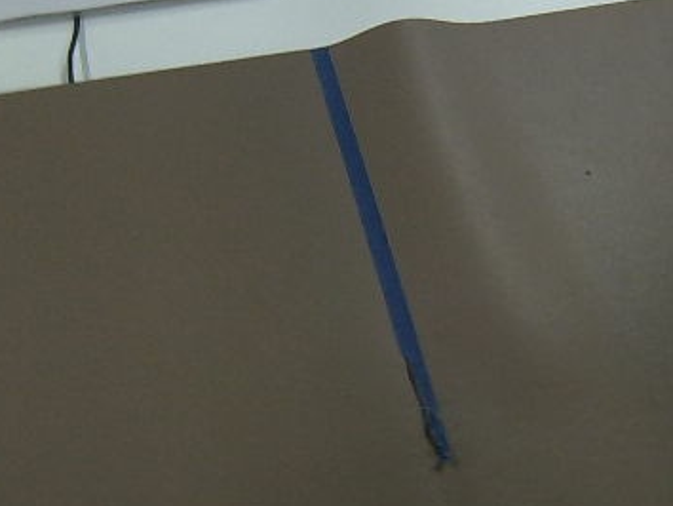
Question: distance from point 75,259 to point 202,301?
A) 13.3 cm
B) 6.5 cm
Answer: B

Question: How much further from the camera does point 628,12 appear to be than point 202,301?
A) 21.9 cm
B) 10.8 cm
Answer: B

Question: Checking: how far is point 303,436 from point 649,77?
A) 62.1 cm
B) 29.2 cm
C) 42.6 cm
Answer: B

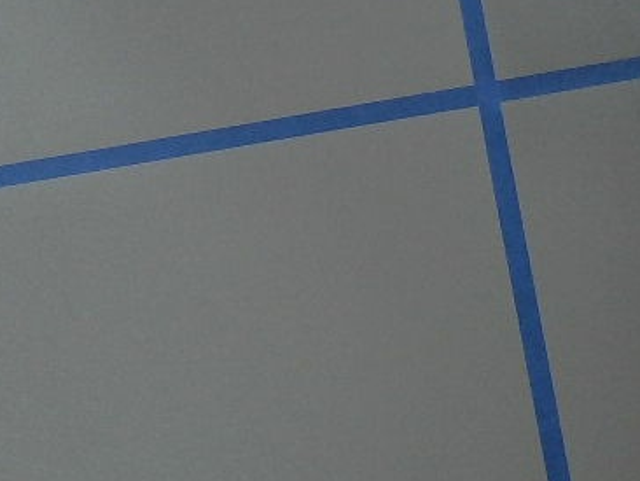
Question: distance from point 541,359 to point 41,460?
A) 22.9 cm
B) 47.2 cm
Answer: A

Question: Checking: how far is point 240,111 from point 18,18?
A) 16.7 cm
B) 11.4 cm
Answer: B

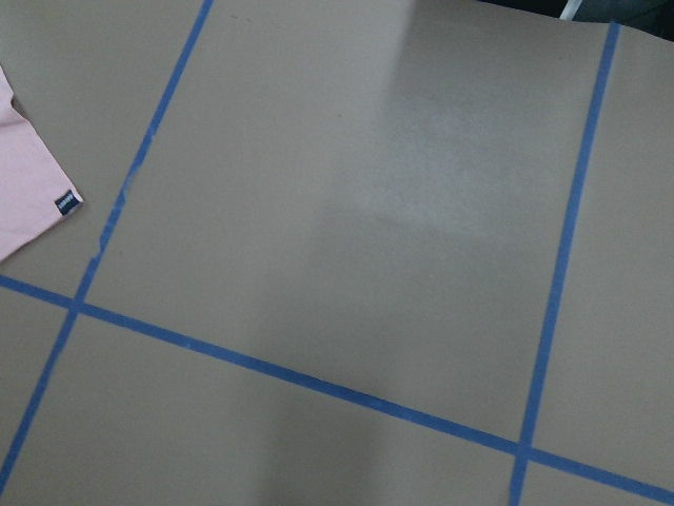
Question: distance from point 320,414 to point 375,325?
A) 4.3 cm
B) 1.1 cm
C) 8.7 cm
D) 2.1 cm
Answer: C

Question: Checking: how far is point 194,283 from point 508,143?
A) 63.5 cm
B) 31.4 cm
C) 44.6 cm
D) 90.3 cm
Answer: B

